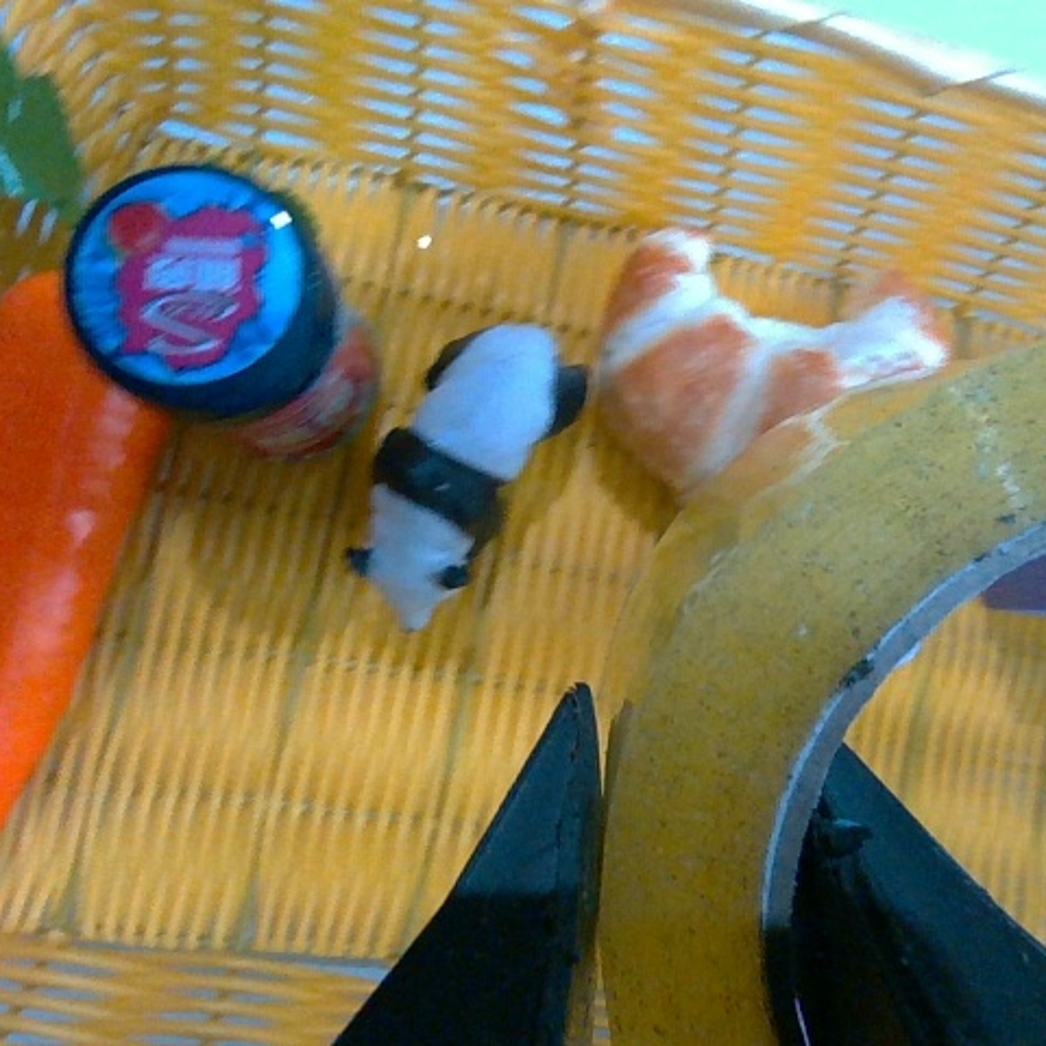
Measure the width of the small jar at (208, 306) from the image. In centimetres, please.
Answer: 4.4 centimetres
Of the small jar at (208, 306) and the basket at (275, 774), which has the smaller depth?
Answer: the small jar
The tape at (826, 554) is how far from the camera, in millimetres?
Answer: 72 millimetres
